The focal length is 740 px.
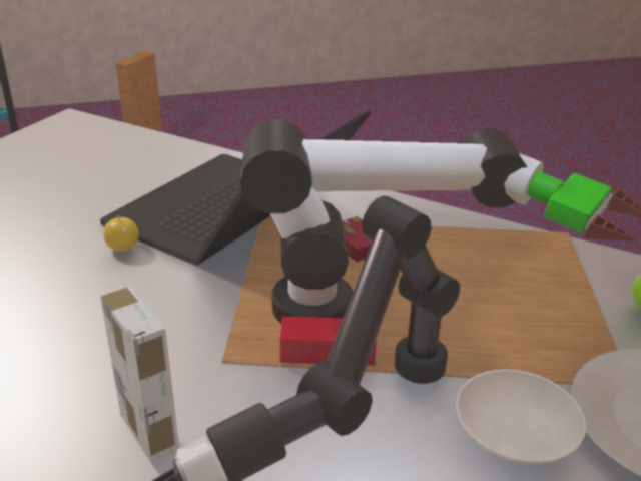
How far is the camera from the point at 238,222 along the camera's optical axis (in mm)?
1235

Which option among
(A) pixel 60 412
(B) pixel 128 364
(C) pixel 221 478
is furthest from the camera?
(A) pixel 60 412

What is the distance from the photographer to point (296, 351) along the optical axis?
1.027 m

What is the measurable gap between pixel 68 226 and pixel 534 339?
836 mm

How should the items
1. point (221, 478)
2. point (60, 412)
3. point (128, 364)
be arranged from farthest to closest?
point (60, 412)
point (128, 364)
point (221, 478)

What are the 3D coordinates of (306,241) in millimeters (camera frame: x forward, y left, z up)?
(1020, 19, -1)

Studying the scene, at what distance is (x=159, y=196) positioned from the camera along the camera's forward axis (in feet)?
4.685

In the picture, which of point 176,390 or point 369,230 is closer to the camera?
point 369,230

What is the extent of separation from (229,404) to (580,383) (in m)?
0.470

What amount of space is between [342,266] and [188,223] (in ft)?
1.337

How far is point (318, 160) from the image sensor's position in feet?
3.300

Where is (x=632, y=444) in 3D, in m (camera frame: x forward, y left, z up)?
(0.914, -0.386, -0.252)

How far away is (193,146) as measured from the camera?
1.655 meters

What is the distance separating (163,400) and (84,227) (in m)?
0.594

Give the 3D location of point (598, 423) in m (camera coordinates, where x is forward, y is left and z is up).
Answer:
(0.935, -0.352, -0.232)

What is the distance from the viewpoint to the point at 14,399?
973 mm

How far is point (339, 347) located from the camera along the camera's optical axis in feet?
2.573

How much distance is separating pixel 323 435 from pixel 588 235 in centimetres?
48.7

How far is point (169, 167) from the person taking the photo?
156.3cm

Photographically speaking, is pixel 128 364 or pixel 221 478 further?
pixel 128 364

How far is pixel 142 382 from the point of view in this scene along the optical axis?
819mm

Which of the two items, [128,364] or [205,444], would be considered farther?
[128,364]

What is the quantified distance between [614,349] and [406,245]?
0.442m
